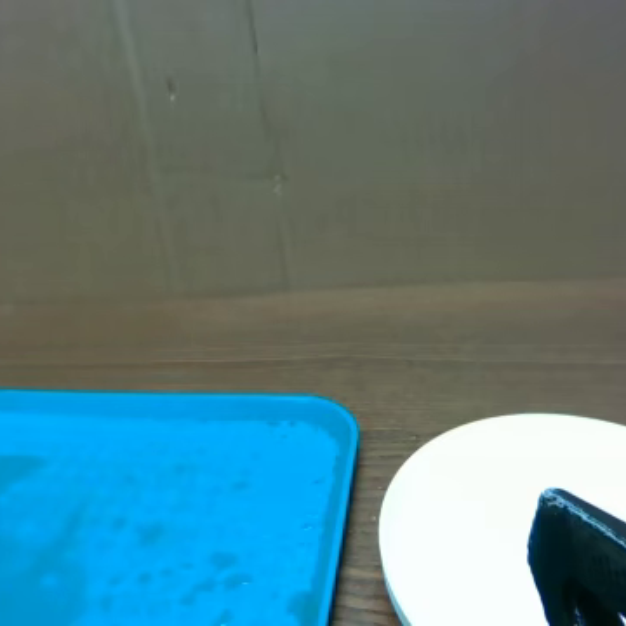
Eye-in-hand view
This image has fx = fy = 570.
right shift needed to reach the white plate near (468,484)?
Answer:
Yes.
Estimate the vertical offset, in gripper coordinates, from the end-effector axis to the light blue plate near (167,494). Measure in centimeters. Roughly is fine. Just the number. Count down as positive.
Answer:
19
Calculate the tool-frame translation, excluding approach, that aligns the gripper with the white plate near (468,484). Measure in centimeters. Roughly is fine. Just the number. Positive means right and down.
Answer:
(12, 15)
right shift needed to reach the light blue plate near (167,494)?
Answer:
No.
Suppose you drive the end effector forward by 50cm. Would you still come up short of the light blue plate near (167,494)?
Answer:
No.
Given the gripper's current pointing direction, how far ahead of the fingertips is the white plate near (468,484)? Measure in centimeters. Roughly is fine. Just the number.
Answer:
18
